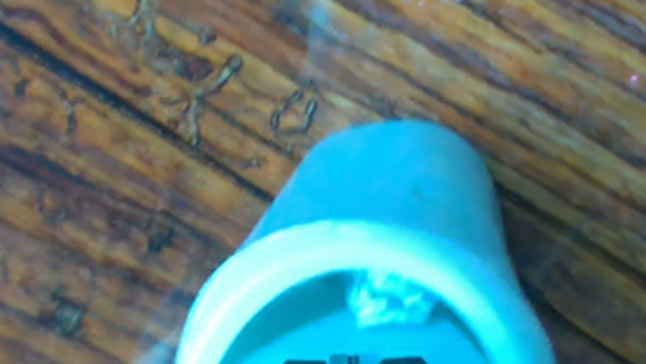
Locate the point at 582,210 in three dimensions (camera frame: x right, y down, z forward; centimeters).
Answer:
(12.8, 1.4, 42.0)

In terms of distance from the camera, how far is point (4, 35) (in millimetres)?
428

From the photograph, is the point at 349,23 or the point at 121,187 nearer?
the point at 349,23

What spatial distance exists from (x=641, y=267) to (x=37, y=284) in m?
0.33

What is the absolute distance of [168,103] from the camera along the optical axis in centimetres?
43.1

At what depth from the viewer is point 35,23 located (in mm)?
423

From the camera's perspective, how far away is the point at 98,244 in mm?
475

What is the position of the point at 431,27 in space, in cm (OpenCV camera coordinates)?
(5.0, -7.1, 39.1)

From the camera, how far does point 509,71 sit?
1.294 feet

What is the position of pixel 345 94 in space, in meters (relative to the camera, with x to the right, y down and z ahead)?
(0.011, -0.042, 0.413)

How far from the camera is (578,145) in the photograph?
0.41 metres

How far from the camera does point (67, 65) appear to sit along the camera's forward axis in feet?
1.41

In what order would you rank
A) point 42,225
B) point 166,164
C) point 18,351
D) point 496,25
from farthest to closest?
1. point 18,351
2. point 42,225
3. point 166,164
4. point 496,25

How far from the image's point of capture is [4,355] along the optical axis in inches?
20.50

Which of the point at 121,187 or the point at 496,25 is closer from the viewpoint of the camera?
the point at 496,25

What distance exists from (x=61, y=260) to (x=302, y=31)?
0.630ft

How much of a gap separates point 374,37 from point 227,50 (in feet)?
0.23

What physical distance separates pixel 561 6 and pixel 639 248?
0.13m

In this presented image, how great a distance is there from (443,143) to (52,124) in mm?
204

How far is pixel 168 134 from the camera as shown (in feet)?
1.44

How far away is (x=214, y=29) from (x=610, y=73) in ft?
0.61

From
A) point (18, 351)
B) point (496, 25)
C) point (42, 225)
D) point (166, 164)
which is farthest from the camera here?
point (18, 351)
